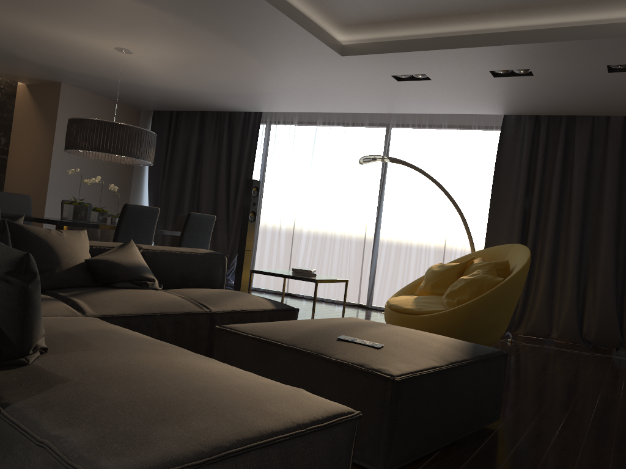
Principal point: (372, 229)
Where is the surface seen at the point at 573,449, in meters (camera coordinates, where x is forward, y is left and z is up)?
(2.52, -0.94, -1.03)

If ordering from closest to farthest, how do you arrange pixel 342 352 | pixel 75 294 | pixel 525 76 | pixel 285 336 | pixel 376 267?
pixel 342 352
pixel 285 336
pixel 75 294
pixel 525 76
pixel 376 267

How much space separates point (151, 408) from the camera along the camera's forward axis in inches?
49.0

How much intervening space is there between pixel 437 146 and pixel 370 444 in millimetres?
5337

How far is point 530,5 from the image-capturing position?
3.87m

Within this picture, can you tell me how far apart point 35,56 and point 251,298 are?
14.9ft

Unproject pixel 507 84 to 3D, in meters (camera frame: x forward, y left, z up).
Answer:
(5.09, -1.28, 1.37)

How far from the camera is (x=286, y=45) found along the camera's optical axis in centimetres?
471

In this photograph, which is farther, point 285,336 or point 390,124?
point 390,124

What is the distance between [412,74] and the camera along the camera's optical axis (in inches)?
206

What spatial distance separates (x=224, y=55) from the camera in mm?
5180

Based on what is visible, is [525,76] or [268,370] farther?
[525,76]

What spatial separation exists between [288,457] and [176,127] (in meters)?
7.85

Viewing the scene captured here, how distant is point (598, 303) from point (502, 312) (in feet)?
7.49

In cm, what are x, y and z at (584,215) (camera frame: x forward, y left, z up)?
(594, -234, 15)

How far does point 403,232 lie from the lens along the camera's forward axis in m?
7.01

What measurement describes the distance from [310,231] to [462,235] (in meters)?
2.12

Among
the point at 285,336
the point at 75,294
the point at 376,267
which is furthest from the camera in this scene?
the point at 376,267

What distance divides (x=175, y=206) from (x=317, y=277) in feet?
16.0

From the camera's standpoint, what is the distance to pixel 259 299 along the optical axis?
343 centimetres

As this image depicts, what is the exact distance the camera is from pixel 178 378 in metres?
1.47

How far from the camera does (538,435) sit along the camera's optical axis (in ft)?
8.76
